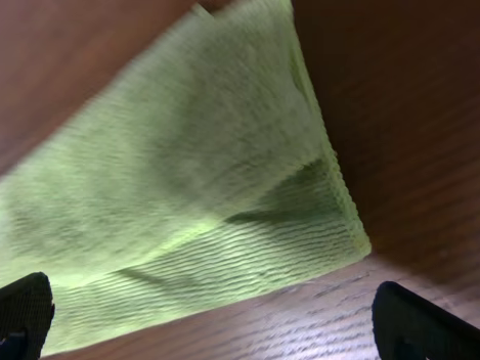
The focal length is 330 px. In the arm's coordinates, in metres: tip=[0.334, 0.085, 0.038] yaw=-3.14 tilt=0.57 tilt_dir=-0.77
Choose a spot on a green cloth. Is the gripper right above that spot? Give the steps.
Green cloth: at (176, 208)
Spot straight below the gripper: (260, 261)
Gap right in the image ≈ -0.040 m
Gap up in the image ≈ 0.020 m
Image right, in the arm's axes = (cos(yaw), sin(yaw)) = (cos(-3.14), sin(-3.14)) = (-1.000, -0.002)
Image up, in the arm's axes = (-sin(yaw), cos(yaw)) = (0.002, -1.000)
Move = gap right × image right + gap up × image up = -0.040 × (-1.000, -0.002) + 0.020 × (0.002, -1.000) = (0.040, -0.020) m
Target = tip + move = (0.334, 0.085) + (0.040, -0.020) = (0.374, 0.065) m
Distance to move = √(0.040² + (-0.020)²) = 0.045 m
Lined up (within 0.02 m)? 0.045 ≥ 0.02, so no
